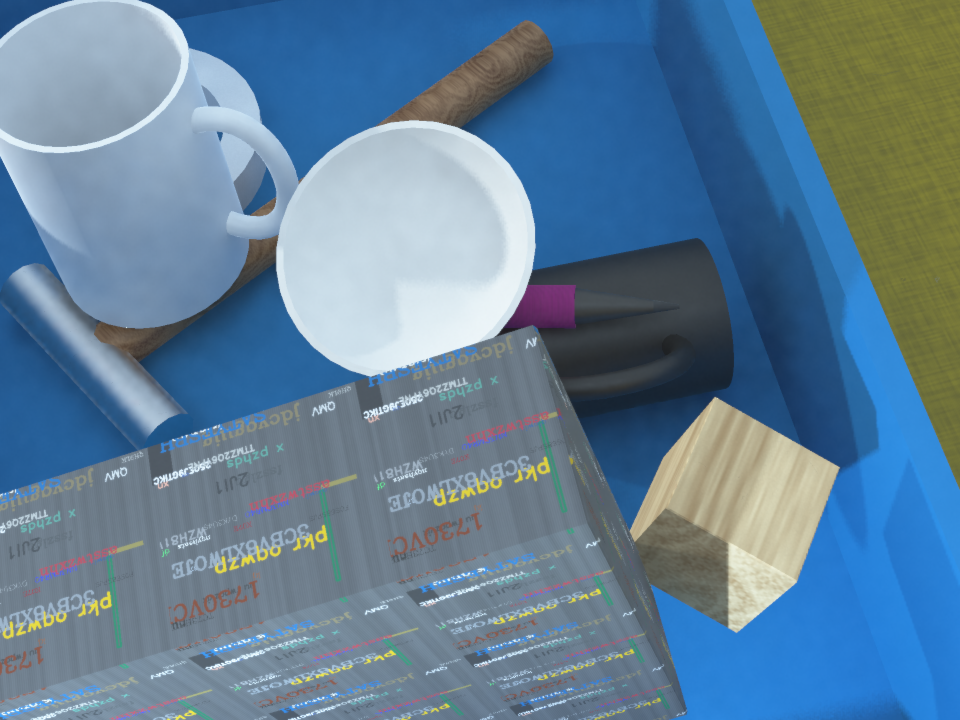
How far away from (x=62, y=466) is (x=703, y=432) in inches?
11.86

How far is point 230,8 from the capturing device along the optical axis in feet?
2.80

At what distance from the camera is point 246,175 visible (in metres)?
0.77

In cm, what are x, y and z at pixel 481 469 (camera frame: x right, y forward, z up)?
(0.0, 40.5, -2.7)

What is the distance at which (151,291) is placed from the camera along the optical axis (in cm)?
69.2

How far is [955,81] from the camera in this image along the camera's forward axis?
0.82 m

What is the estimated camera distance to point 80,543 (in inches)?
16.66

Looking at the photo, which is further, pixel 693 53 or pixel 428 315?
pixel 693 53

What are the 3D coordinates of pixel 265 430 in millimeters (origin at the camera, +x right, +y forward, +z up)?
(-56, 425, -18)

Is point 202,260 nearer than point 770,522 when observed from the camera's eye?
No

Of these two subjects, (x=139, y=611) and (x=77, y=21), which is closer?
(x=139, y=611)

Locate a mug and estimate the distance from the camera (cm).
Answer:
(141, 186), 64.3 cm

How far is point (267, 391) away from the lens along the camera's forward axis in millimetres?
727

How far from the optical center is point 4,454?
0.71 meters

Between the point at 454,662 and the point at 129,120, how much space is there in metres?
0.36

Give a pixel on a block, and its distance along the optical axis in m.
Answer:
(731, 515), 0.547 m

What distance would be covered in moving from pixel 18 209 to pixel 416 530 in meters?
0.45

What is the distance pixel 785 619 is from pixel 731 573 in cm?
11.9

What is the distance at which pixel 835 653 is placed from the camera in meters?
0.65
